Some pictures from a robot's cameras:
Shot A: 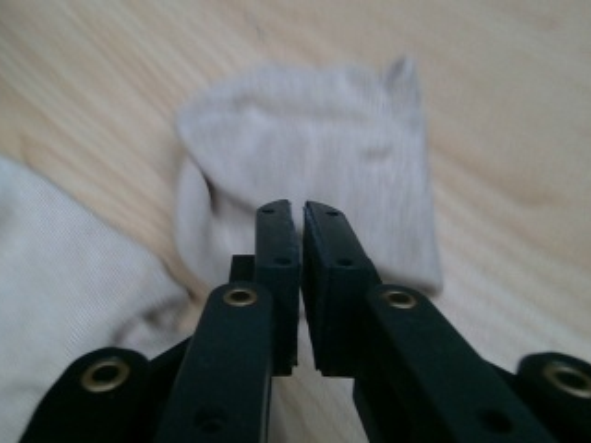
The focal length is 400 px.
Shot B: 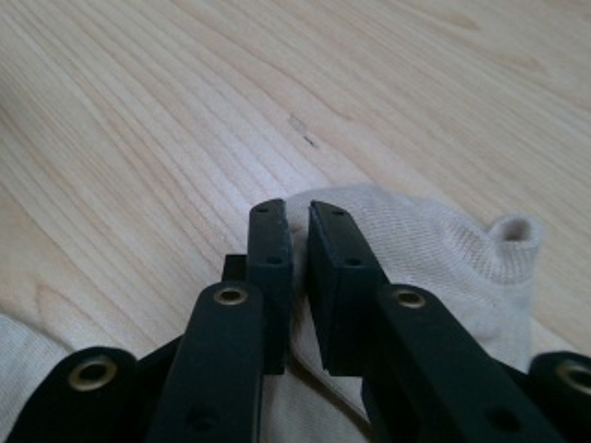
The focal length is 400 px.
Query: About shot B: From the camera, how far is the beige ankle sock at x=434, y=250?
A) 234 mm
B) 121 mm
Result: B) 121 mm
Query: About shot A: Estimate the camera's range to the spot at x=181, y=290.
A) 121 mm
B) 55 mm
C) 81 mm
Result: A) 121 mm
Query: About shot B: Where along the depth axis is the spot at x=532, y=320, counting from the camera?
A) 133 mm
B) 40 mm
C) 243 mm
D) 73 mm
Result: A) 133 mm
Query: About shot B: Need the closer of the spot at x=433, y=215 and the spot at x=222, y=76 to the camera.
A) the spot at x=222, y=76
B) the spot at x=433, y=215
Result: B) the spot at x=433, y=215
